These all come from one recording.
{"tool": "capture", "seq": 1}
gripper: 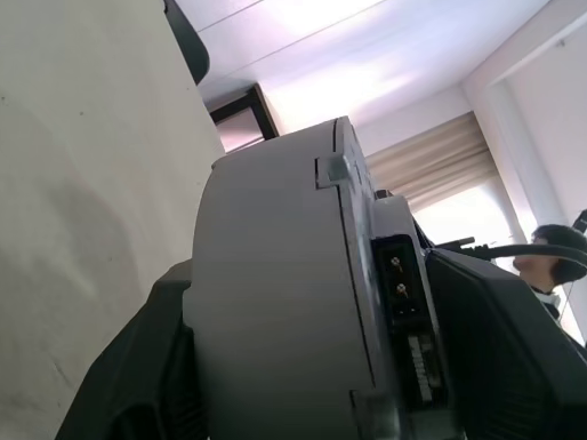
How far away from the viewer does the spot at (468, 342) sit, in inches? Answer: Around 3.0 inches.
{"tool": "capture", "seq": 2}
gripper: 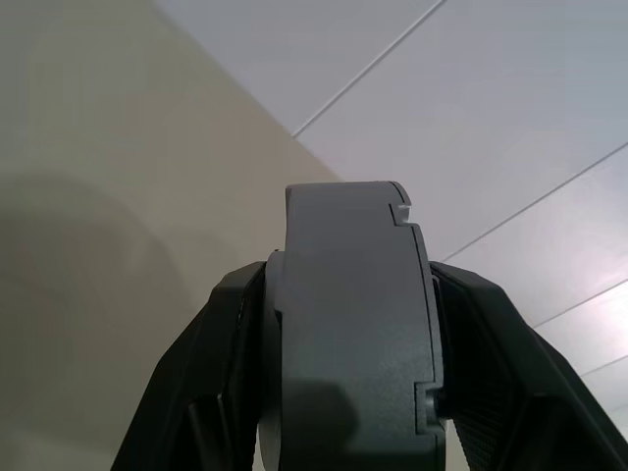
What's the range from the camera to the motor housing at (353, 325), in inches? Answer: It's roughly 2.7 inches from the lens.
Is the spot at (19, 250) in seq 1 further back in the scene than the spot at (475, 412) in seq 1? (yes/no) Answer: yes
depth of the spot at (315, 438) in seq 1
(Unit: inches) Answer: It's roughly 2.6 inches from the lens.
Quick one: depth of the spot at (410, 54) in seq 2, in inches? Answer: About 19.2 inches from the camera.
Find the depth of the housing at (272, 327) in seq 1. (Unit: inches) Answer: The camera is 2.7 inches from the housing at (272, 327) in seq 1.
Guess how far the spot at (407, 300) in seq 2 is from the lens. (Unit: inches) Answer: 2.8 inches or so.
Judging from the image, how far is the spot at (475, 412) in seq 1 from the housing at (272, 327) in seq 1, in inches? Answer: Roughly 1.5 inches in a straight line.
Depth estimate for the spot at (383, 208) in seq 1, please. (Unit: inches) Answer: 3.7 inches or so.
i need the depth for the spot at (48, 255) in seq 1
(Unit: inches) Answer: Around 5.6 inches.
